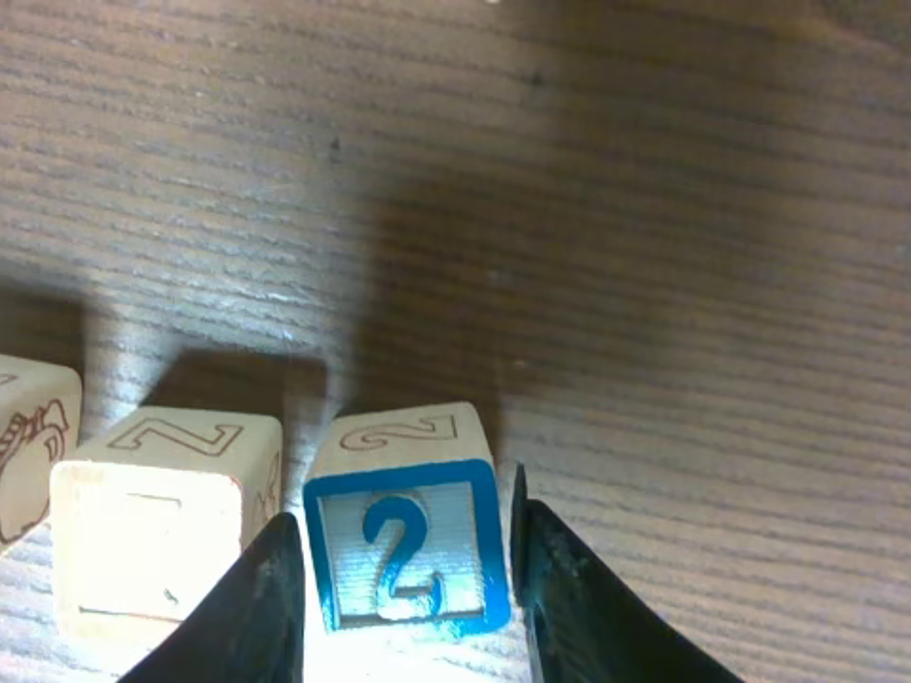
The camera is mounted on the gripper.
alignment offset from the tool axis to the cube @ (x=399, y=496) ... Right 0.00m and up 0.01m
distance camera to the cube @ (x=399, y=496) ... 0.09m
